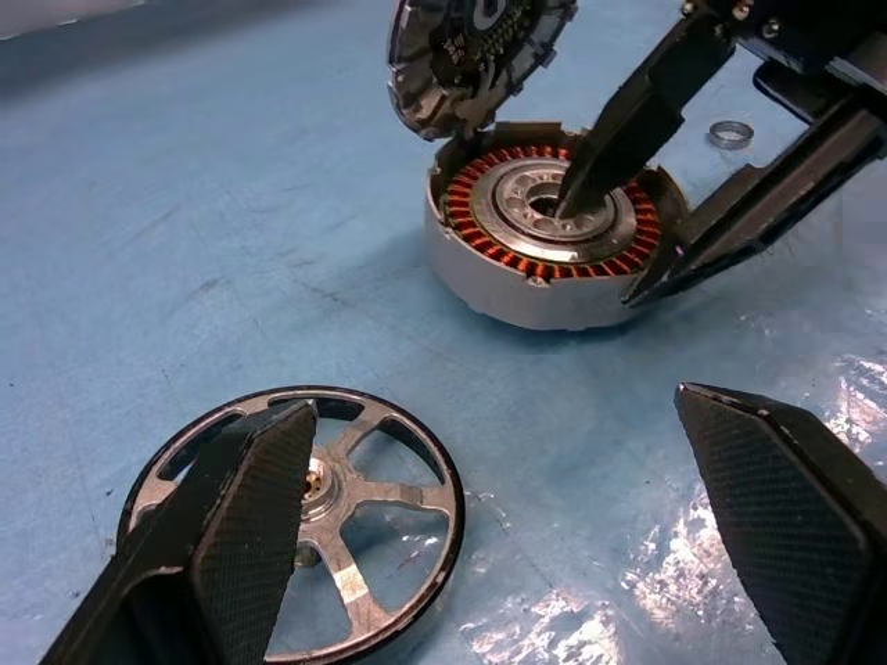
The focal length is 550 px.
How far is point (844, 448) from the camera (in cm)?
7.2
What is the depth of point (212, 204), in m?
0.283
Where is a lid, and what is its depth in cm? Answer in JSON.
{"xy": [460, 54], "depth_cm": 17.7}
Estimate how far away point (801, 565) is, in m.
0.070
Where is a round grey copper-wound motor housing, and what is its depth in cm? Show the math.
Pixel: (496, 290)
Endpoints: (426, 226), (635, 226)
Size in pixels = 635 - 426 = 209 px
True size ≈ 7.8 cm
Distance from the camera = focal length · true size / size in pixels = 550 · 7.8 / 209 = 20.5 cm
